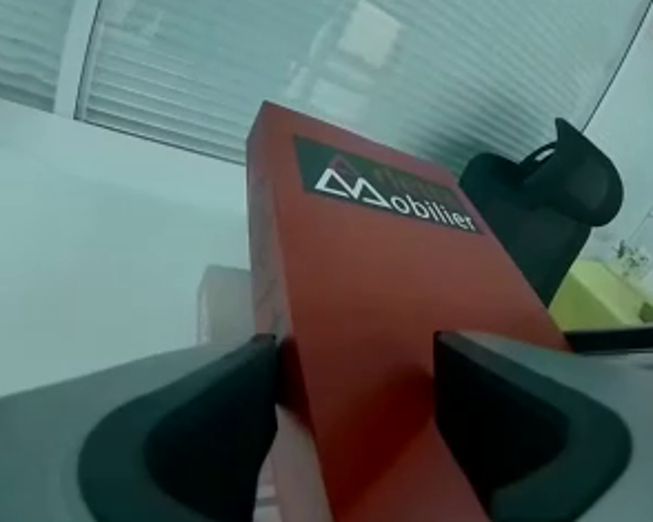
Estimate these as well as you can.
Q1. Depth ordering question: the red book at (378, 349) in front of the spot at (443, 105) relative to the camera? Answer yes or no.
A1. yes

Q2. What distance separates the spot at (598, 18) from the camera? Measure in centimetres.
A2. approximately 49.8 centimetres

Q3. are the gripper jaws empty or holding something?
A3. holding something

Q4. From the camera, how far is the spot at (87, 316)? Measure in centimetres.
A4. approximately 24.0 centimetres

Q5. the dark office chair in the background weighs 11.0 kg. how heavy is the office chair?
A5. 11.0 kg

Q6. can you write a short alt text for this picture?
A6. a gripper holds a red, box-shaped object labelled "mobilier" in an office with a dark chair behind it.

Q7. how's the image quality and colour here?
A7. it's a bit soft and hazy, with a cool greenish-blue tint over everything.

